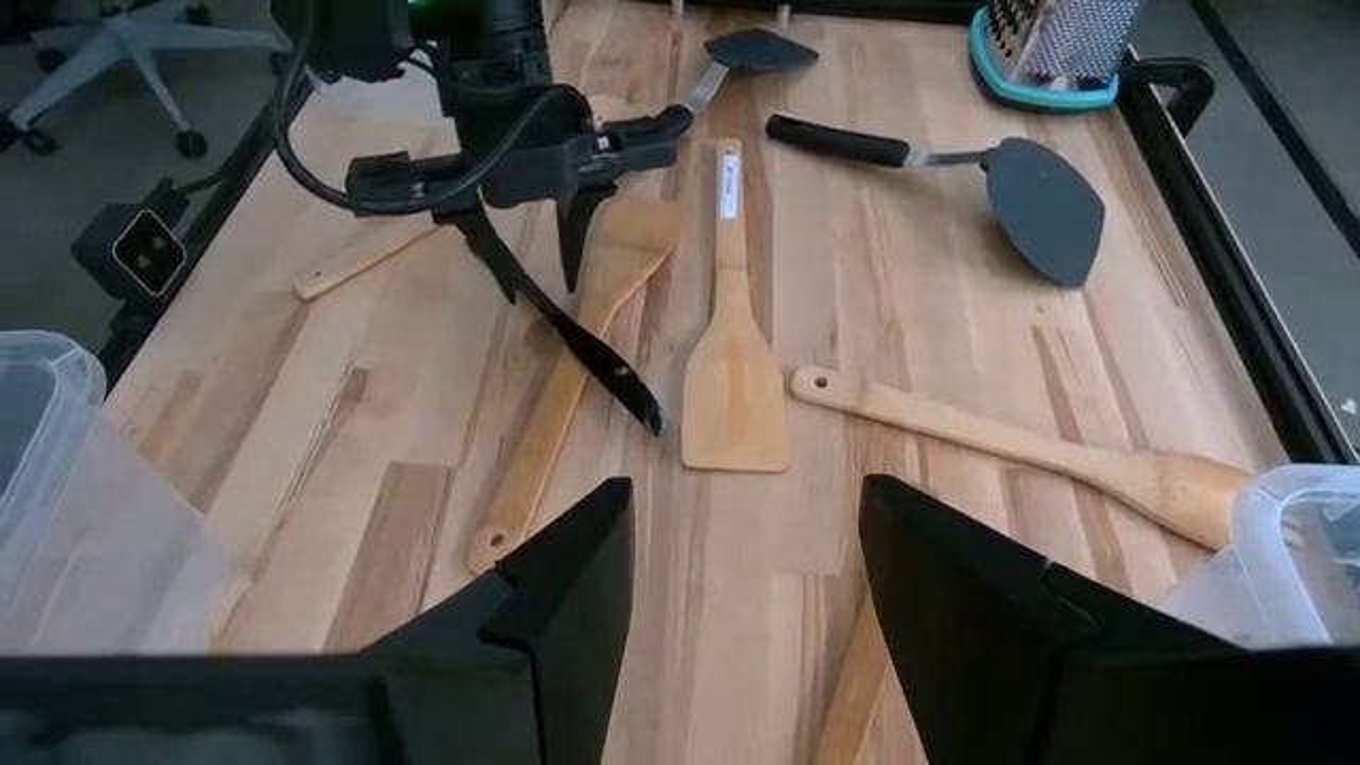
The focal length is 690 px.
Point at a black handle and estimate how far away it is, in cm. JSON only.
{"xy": [834, 141], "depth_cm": 56.1}
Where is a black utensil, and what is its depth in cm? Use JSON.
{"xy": [1042, 194], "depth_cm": 51.9}
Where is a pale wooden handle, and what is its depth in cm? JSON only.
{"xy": [559, 396], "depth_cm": 42.4}
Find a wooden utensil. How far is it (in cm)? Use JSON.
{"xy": [734, 432], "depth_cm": 41.5}
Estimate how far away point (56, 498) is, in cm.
24.2
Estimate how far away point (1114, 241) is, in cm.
52.9
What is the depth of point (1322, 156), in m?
2.148
